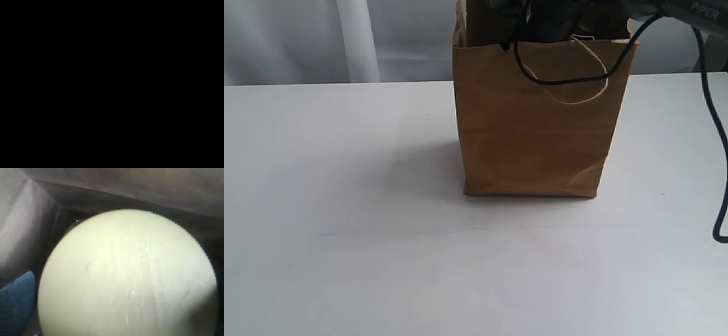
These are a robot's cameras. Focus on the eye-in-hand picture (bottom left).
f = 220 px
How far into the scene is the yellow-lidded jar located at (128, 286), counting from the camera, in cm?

6.9 centimeters

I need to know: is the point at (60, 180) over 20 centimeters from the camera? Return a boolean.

false

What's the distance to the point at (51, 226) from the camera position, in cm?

17.2 centimeters

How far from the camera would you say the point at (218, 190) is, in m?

0.096 meters

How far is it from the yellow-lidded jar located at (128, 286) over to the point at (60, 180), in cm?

8.0 centimeters

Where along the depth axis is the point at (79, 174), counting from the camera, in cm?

10.9 centimeters

